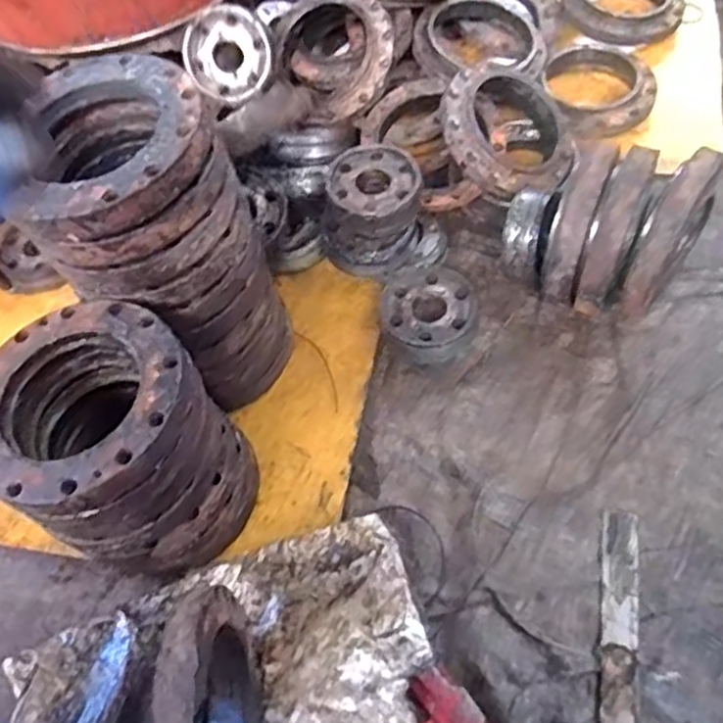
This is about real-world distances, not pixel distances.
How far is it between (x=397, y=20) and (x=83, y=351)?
68.4 centimetres

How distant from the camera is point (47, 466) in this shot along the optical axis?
0.564 meters

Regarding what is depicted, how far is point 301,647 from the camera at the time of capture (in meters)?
0.707

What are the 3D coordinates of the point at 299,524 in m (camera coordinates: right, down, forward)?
(-0.070, 0.185, 0.776)

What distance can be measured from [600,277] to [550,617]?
1.208 ft

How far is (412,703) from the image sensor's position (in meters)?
0.666

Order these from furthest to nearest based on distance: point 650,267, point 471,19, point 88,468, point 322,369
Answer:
point 471,19, point 322,369, point 650,267, point 88,468

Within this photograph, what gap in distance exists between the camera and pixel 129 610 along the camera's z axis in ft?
2.382

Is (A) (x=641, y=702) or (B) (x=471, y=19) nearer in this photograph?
(A) (x=641, y=702)

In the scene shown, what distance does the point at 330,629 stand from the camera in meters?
0.709

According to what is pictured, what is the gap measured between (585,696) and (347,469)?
335 millimetres

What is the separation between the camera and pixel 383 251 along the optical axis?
0.871m

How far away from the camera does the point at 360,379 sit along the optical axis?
2.816 ft

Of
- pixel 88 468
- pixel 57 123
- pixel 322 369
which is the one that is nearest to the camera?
pixel 88 468

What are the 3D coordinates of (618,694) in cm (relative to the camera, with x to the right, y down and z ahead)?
(24.7, 31.9, 65.7)

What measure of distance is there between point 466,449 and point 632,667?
0.906 feet

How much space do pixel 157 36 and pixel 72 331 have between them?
1.743ft

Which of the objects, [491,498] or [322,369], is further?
[322,369]

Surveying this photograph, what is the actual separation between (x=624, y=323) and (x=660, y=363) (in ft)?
0.228

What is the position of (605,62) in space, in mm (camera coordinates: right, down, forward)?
(393, -482, 1102)

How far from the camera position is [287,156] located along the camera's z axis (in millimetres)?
959

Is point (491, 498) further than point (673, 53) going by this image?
No

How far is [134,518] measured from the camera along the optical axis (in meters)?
0.625
